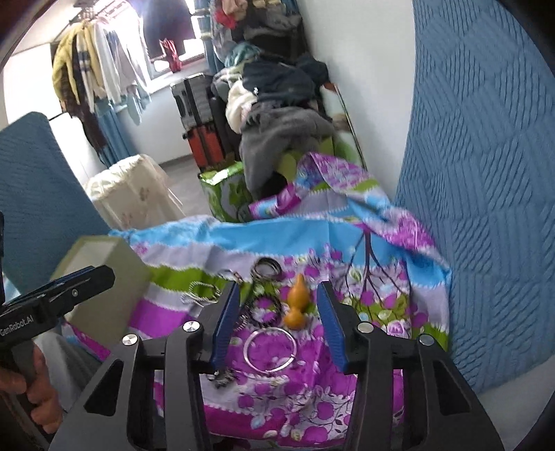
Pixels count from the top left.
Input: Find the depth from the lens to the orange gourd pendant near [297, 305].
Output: Depth: 26.3 cm.
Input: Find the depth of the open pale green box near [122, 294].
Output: Depth: 28.0 cm.
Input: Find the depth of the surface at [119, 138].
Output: Depth: 172.2 cm.
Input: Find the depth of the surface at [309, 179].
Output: Depth: 58.3 cm.
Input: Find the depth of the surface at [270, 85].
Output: Depth: 76.4 cm.
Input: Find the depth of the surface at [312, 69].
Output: Depth: 75.4 cm.
